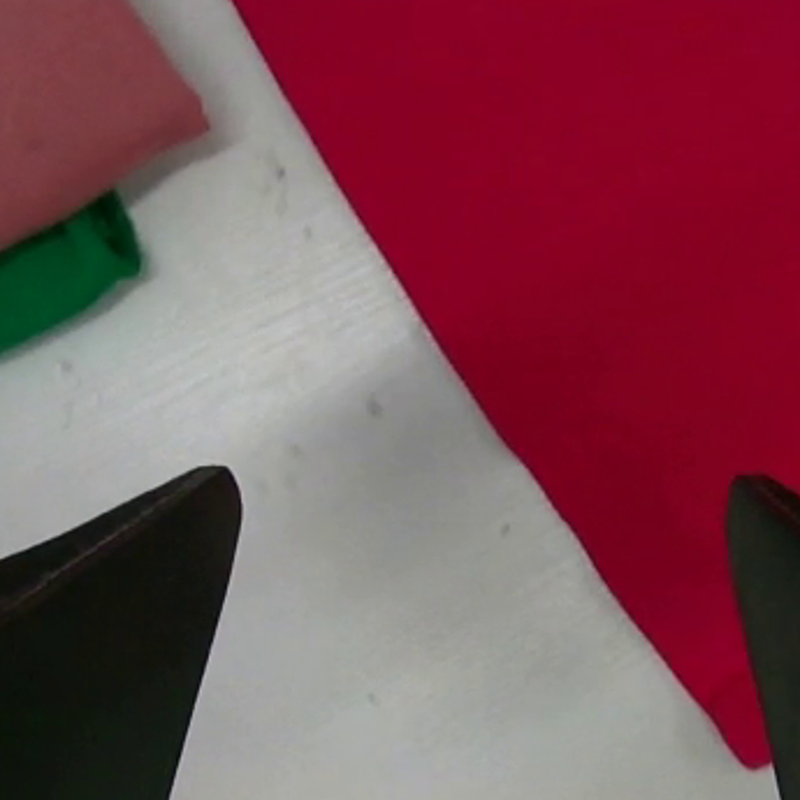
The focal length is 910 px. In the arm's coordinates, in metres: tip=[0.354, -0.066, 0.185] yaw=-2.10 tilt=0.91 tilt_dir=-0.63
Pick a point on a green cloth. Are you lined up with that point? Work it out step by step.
Green cloth: at (42, 281)
Spot straight below the gripper: (440, 445)
Gap right in the image ≈ -0.124 m
Gap up in the image ≈ 0.052 m
Image right, in the arm's axes = (cos(yaw), sin(yaw)) = (cos(-2.10), sin(-2.10)) = (-0.505, -0.863)
Image up, in the arm's axes = (-sin(yaw), cos(yaw)) = (0.863, -0.505)
Move = gap right * image right + gap up * image up = -0.124 * (-0.505, -0.863) + 0.052 * (0.863, -0.505) = (0.107, 0.081) m
Goal = tip + move = (0.354, -0.066) + (0.107, 0.081) = (0.461, 0.015) m
Length of the move = sqrt(0.107^2 + 0.081^2) = 0.134 m
Lined up (within 0.02 m)? 0.134 >= 0.02, so no
